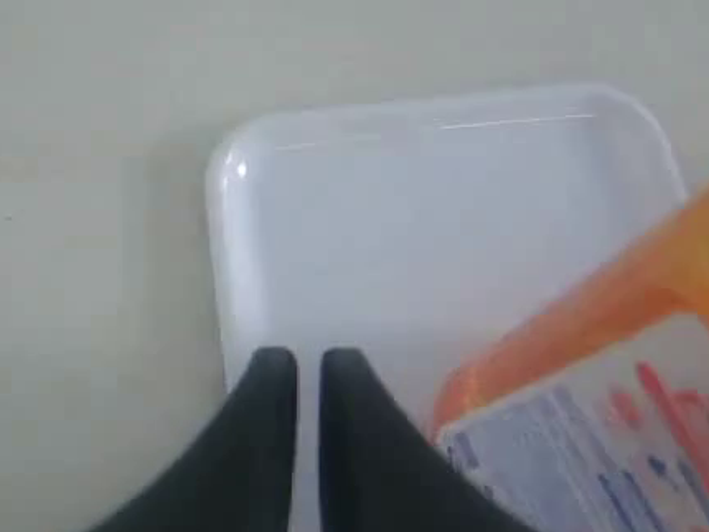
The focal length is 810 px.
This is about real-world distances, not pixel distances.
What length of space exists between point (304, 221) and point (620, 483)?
0.615ft

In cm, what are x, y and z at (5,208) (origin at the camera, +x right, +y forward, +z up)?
(-14.2, 32.7, 2.4)

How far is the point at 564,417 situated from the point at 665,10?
0.908 ft

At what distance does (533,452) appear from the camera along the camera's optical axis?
215mm

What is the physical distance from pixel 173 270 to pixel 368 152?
0.321 feet

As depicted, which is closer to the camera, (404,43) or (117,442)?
(117,442)

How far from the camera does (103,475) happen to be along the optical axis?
0.972 ft

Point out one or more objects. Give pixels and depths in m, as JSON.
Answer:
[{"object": "white tray", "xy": [427, 213], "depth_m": 0.344}, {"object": "orange soap bottle", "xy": [691, 412], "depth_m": 0.146}]

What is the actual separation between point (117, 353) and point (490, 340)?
0.146 m

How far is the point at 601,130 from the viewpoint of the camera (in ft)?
1.204

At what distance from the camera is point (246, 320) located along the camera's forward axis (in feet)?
1.052

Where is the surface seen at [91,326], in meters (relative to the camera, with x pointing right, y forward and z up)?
(-0.102, 0.314, -0.024)

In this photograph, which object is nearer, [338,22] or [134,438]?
[134,438]

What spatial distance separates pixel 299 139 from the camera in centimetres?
34.9

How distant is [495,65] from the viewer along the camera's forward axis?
0.375m

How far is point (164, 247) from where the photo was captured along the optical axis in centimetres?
32.8

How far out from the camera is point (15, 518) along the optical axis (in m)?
0.289
